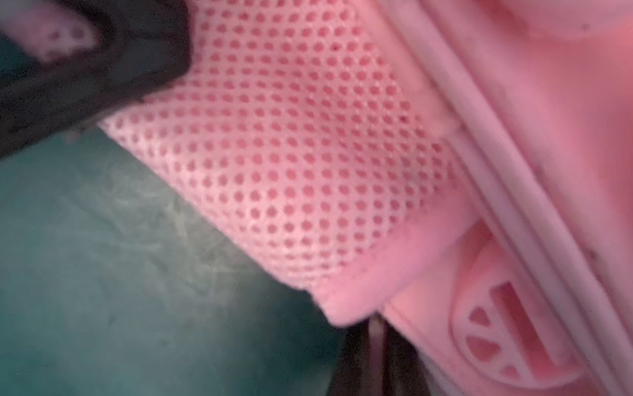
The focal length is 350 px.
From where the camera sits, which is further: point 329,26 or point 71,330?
point 71,330

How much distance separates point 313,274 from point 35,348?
8.6cm

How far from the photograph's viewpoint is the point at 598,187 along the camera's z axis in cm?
5.8

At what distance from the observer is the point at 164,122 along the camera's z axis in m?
0.072

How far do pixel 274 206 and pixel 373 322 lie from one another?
1.57 inches

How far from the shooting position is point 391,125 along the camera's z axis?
7.0cm

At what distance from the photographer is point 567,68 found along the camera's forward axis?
5.4 cm

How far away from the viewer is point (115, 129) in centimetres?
7.4

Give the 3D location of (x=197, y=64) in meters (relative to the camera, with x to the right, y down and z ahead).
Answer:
(-0.023, -0.025, 0.071)

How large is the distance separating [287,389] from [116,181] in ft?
0.234

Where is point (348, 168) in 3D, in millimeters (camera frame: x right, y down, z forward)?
(7, -6, 72)

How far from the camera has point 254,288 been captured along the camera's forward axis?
0.105m

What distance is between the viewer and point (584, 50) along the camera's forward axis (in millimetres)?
52

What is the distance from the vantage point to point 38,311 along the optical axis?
0.361ft

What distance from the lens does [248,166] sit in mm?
72

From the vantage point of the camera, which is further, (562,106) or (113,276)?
(113,276)

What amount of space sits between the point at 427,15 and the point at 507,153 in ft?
0.084

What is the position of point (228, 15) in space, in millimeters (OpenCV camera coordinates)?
(-17, -34, 70)

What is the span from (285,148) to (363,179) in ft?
0.054

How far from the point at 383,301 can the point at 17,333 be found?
10.1cm

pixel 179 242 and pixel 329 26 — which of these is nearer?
pixel 329 26
